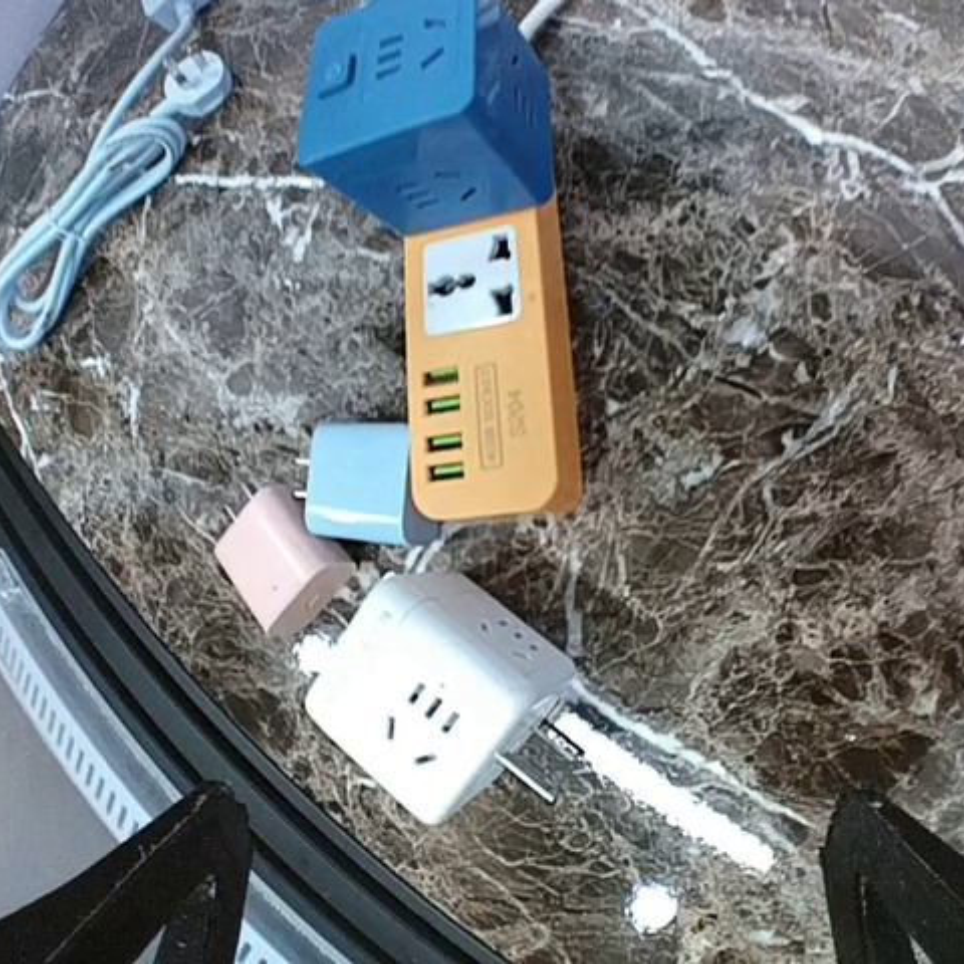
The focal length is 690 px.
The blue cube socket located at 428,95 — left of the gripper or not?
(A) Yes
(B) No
(A) Yes
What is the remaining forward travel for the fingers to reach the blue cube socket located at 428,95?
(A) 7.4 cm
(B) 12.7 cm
(B) 12.7 cm
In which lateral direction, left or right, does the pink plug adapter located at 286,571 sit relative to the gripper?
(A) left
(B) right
(A) left
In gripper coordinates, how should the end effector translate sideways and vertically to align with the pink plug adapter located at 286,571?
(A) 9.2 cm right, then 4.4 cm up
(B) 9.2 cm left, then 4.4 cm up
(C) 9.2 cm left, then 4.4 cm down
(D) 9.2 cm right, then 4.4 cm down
(C) 9.2 cm left, then 4.4 cm down
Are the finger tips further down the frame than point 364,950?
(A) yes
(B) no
(B) no
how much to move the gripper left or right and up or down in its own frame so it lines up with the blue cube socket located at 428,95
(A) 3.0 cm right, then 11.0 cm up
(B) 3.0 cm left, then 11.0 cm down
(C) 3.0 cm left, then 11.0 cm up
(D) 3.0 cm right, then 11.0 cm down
(C) 3.0 cm left, then 11.0 cm up
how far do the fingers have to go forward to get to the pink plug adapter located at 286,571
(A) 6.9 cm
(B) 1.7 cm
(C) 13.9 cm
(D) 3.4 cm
(C) 13.9 cm
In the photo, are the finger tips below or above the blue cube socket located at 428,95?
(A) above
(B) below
(B) below
